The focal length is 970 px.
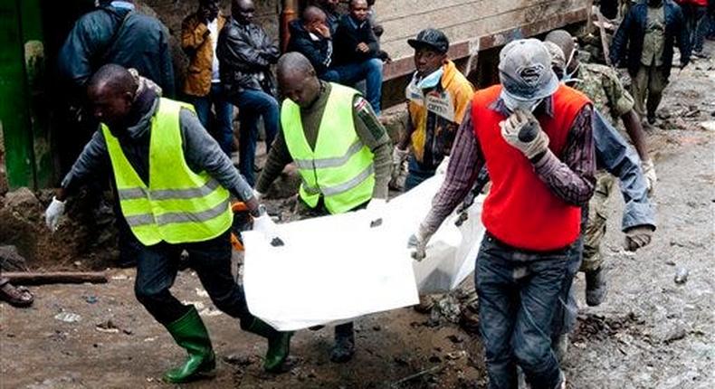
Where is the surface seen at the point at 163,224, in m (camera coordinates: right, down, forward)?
(-0.86, 0.13, 4.32)

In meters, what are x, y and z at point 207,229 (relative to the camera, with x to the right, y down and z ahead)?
(-0.67, 0.16, 4.35)

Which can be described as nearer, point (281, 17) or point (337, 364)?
point (337, 364)

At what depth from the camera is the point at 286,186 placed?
782 cm

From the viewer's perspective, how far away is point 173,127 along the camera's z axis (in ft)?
13.6

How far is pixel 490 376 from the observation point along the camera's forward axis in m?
4.11

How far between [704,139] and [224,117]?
5.97 meters

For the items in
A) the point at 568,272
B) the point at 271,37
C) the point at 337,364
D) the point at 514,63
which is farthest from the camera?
the point at 271,37

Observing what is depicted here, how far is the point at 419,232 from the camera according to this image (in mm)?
4160

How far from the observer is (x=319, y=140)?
4.64 m

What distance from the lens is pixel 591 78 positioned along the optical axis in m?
5.16

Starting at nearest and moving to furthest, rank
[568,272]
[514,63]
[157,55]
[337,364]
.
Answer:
[514,63] < [568,272] < [337,364] < [157,55]

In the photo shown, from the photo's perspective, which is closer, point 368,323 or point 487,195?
point 487,195

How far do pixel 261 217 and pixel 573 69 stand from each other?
184 centimetres

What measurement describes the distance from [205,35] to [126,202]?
8.72 ft

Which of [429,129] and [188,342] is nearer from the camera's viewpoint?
[188,342]

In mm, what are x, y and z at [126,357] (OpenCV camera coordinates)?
(-1176, 831, 4949)

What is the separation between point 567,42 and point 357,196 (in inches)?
51.5

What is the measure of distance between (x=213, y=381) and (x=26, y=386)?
33.6 inches

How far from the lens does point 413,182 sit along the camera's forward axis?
571 cm

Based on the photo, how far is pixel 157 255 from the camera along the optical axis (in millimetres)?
4387

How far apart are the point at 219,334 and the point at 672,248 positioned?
3.44 meters

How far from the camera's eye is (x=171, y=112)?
416cm
